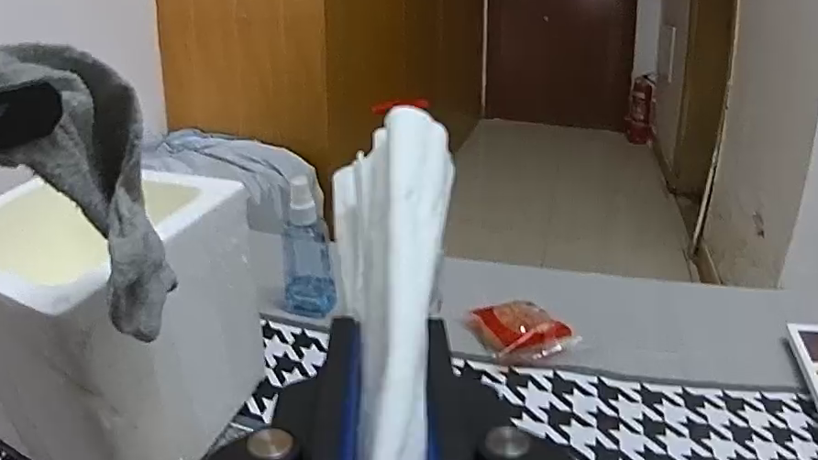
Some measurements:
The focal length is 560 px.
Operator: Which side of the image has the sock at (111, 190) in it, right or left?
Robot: left
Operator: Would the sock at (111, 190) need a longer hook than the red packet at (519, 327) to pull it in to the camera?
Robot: no
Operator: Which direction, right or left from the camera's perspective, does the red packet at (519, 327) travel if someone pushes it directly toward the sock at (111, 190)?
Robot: left
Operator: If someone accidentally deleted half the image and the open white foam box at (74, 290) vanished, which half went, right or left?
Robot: left
